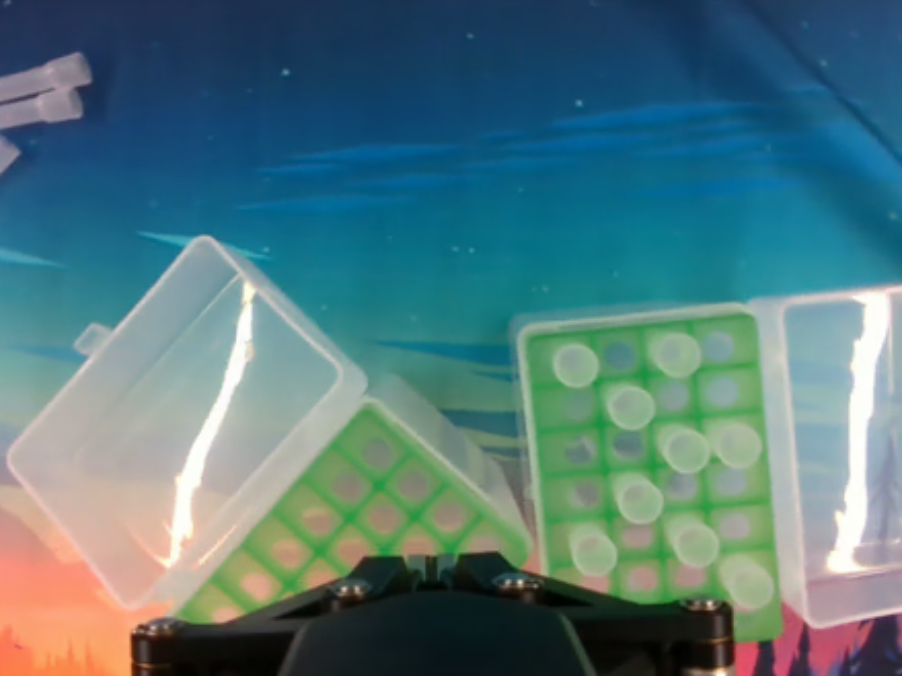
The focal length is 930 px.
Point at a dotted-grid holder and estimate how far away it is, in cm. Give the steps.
Position in the image: (646, 424)
Endpoints: (535, 491), (767, 471)
Size in the image = sqrt((767 - 535)^2 + (491 - 471)^2) = 233 px
Real size ≈ 8.4 cm
Distance from the camera = focal length * real size / size in the image = 930 * 8.4 / 233 = 33.5 cm
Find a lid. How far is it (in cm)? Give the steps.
Position in the image: (202, 405)
Endpoints: (69, 537), (288, 300)
Size in the image = sqrt((288 - 69)^2 + (537 - 300)^2) = 323 px
Real size ≈ 15.0 cm
Distance from the camera = focal length * real size / size in the image = 930 * 15.0 / 323 = 43.2 cm
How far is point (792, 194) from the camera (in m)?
0.464
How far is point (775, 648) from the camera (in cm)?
48.3
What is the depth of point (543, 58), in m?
0.461
